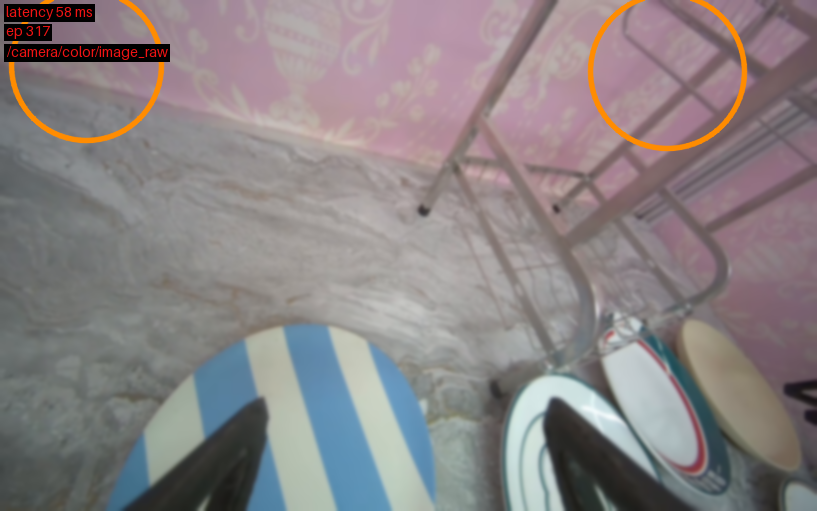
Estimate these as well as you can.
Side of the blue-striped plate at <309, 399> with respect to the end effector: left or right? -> left
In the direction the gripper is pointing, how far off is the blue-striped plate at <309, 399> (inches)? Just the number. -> 3.7
